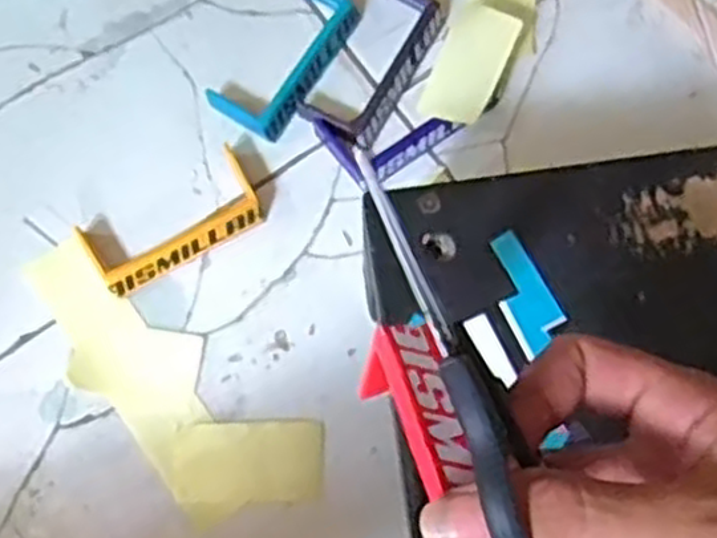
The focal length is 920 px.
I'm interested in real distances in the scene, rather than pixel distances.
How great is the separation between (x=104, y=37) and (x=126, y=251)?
0.153 meters

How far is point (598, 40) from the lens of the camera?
23.73 inches

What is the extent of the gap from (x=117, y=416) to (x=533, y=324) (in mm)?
259

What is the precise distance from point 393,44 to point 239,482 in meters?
0.289

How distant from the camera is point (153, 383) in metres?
0.544

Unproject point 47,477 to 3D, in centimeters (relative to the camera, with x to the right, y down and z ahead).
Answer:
(-18.2, 12.2, 53.1)

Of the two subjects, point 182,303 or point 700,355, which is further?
point 182,303

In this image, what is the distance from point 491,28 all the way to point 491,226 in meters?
0.190

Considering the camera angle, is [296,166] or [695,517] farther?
[296,166]

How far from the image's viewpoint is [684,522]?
23.0 cm

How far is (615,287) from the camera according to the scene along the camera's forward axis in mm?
424

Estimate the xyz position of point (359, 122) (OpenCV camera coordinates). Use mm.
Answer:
(0, -91, 574)

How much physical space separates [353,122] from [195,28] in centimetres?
13.1

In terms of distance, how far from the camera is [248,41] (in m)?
0.604

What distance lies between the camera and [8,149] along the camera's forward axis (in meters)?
0.588

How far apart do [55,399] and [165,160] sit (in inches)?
6.45

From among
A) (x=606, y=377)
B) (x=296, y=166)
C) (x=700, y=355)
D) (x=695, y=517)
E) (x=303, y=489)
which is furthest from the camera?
(x=296, y=166)

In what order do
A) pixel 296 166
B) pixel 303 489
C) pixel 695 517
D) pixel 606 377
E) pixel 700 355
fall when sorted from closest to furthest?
pixel 695 517
pixel 606 377
pixel 700 355
pixel 303 489
pixel 296 166

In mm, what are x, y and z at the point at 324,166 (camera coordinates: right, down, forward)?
(-21, -64, 578)

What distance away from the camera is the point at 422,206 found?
1.410ft

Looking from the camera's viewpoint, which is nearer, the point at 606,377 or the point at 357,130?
the point at 606,377

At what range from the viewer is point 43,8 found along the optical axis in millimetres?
615

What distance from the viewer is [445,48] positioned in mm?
573
